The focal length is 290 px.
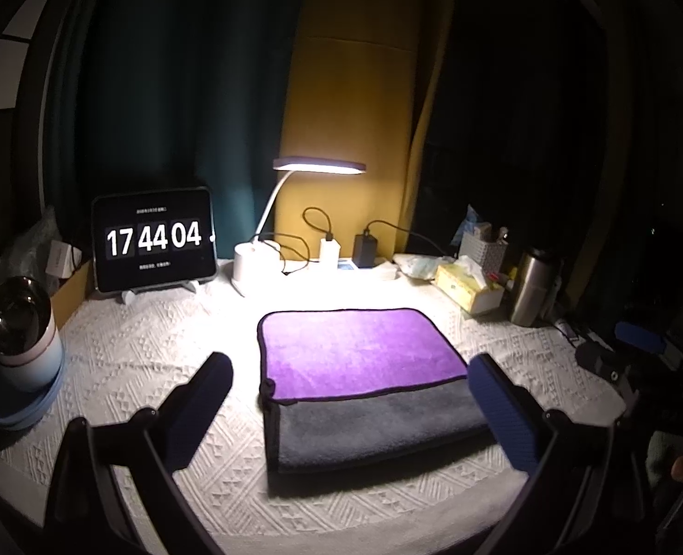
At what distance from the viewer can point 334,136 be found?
0.503 metres

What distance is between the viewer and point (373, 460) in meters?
0.238

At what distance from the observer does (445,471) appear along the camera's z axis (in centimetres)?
23.8

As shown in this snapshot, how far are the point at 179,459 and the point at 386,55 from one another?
604 mm

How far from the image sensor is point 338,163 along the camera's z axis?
0.377m

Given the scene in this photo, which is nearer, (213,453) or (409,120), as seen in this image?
(213,453)

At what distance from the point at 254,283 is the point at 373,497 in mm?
416

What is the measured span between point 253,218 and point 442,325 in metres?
0.437

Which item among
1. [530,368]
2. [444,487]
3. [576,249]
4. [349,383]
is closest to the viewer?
[444,487]

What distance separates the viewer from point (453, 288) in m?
0.540

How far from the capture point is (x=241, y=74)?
1.330 feet

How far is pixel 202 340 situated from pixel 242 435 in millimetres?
169

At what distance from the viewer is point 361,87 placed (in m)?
0.447

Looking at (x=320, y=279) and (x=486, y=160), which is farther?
(x=486, y=160)

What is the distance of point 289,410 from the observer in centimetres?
28.5

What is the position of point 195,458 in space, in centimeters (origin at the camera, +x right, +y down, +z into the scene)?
(-14.7, 18.1, 21.3)

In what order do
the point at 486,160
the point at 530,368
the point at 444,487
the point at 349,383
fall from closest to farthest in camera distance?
1. the point at 444,487
2. the point at 349,383
3. the point at 530,368
4. the point at 486,160

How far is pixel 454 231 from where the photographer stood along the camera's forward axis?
72.8 centimetres

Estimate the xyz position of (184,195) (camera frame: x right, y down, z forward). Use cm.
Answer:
(-30.7, -15.9, 47.5)

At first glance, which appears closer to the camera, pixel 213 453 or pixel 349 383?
pixel 213 453

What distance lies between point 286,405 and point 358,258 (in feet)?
1.257

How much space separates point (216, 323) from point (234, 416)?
178 mm

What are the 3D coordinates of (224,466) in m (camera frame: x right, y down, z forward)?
(-0.116, 0.186, 0.215)
